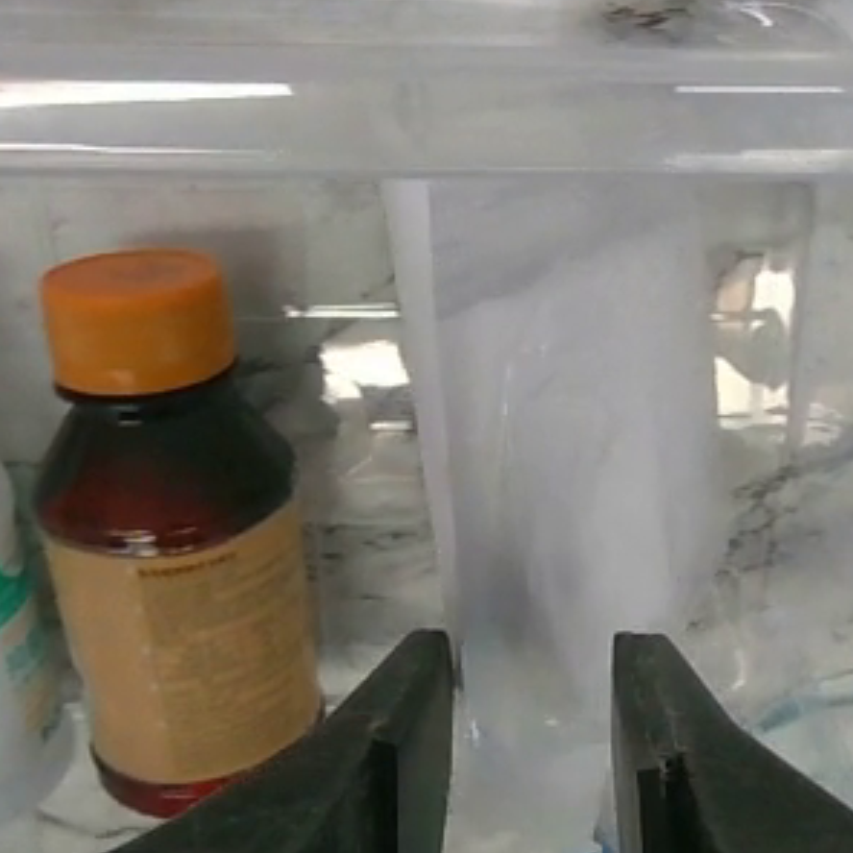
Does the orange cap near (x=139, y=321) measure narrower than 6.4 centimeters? Yes
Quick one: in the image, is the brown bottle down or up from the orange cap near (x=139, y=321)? Down
